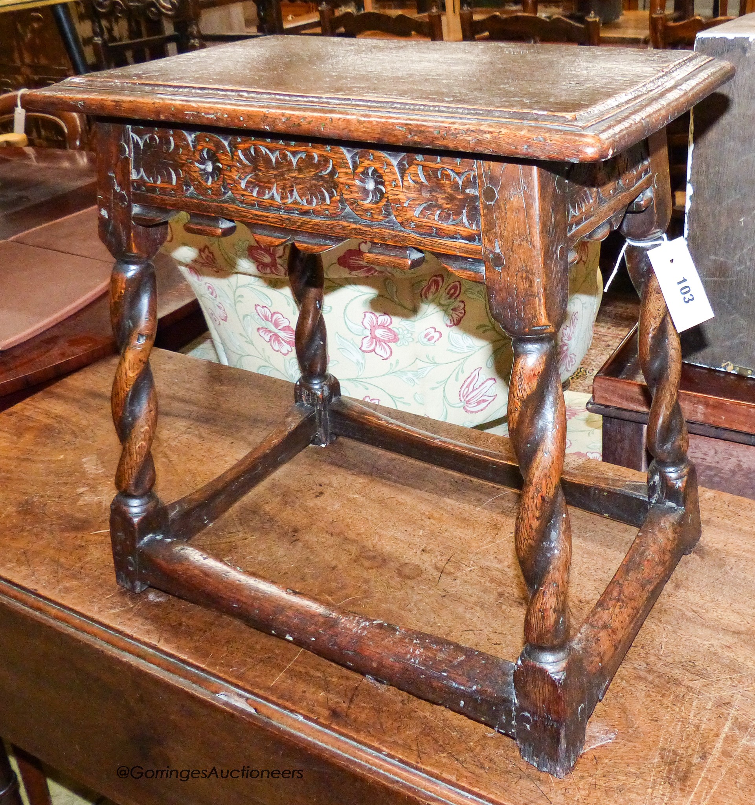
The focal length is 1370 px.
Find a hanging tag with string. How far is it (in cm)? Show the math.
Location: (675, 280)
Edges: (629, 238), (703, 320)
Apparent size = sqrt((703 - 629)**2 + (320 - 238)**2) = 110 px
Real size ~ 8.8 cm
Depth = focal length * real size / apparent size = 1370 * 8.8 / 110 = 109.6 cm
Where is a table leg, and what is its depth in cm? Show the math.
Location: (536, 433)
Edges: (522, 168), (555, 771)
Apparent size = sqrt((555 - 522)**2 + (771 - 168)**2) = 604 px
Real size ~ 41.2 cm
Depth = focal length * real size / apparent size = 1370 * 41.2 / 604 = 93.5 cm
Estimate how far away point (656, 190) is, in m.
1.051
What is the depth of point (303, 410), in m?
1.415
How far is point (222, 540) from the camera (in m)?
1.270
